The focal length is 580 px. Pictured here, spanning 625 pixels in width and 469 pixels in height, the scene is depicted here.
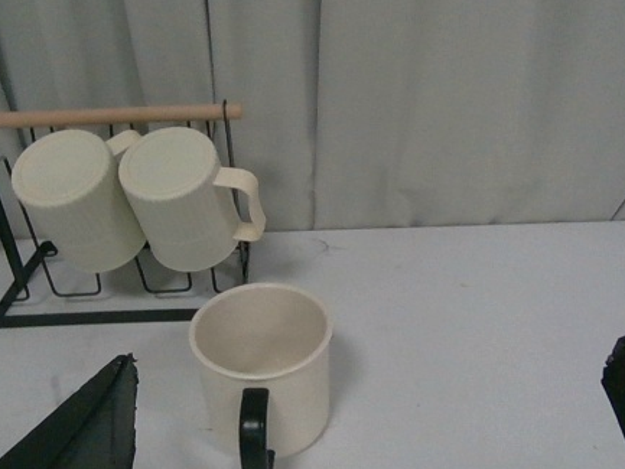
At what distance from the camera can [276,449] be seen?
0.383m

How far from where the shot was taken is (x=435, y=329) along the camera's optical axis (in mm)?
501

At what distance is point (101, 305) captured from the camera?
1.737ft

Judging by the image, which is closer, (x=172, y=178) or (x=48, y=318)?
(x=172, y=178)

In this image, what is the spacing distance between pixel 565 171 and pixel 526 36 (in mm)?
157

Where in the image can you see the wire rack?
(134, 315)

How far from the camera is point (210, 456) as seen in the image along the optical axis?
394 millimetres

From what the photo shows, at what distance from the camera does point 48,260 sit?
1.879 feet

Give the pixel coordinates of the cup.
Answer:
[263, 374]

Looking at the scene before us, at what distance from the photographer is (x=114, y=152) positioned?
0.437m

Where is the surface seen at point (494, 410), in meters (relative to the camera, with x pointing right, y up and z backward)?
(0.133, -0.129, -0.424)

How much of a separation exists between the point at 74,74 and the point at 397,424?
15.97 inches

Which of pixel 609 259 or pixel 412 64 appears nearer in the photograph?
pixel 412 64

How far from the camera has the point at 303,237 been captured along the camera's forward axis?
0.634 meters

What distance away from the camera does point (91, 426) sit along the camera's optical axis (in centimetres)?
8.0

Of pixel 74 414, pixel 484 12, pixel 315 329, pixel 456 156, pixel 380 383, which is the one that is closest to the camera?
pixel 74 414

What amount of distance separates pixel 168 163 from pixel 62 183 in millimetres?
77

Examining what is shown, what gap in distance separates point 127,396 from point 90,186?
0.348 metres

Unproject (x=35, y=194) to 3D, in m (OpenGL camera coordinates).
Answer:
(-0.201, 0.029, -0.411)
